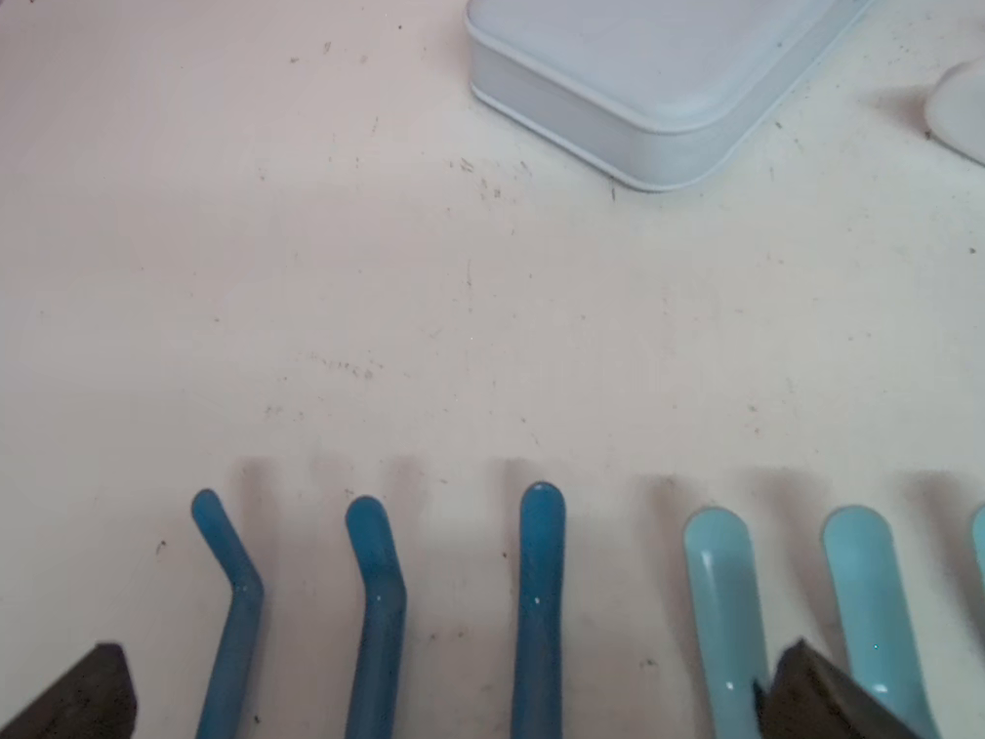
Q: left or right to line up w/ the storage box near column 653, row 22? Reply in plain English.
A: To bring the tool in line with the storage box near column 653, row 22, nudge it right.
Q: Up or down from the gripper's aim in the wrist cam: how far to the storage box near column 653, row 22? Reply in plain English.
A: Measured in the wrist cam image, the storage box near column 653, row 22's vertical distance from the end effector's aim line is 73 mm up.
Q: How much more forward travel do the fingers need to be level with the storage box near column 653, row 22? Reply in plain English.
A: The storage box near column 653, row 22 lies ahead of the gripper tips, along the gripper axis, by 135 mm.
